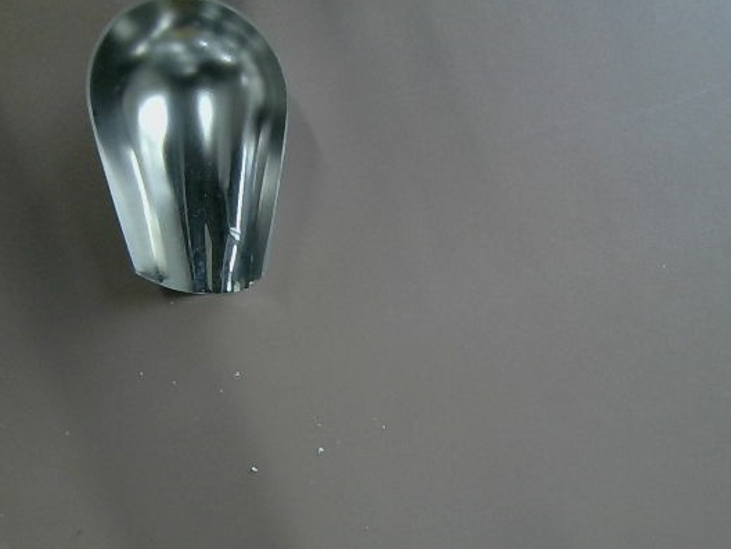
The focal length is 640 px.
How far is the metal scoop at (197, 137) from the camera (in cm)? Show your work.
Real size ≈ 9.2 cm
Edges: (96, 137), (284, 137)
Size in pixels = 284 - 96 = 188 px
Distance from the camera = focal length · real size / size in pixels = 640 · 9.2 / 188 = 31.3 cm
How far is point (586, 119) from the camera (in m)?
0.361
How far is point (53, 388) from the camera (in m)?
0.361
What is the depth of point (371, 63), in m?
0.355
